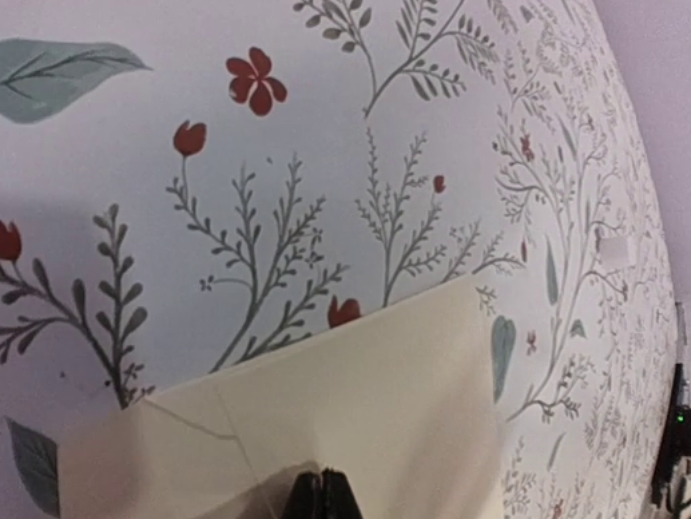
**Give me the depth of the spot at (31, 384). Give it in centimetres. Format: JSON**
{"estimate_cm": 6.2}

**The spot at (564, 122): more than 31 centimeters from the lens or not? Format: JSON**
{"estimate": false}

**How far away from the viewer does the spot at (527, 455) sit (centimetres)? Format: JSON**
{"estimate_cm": 17.1}

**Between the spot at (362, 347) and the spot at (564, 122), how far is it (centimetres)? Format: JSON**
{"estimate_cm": 20.8}

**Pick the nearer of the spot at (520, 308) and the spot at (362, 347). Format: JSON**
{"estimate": "spot at (362, 347)"}

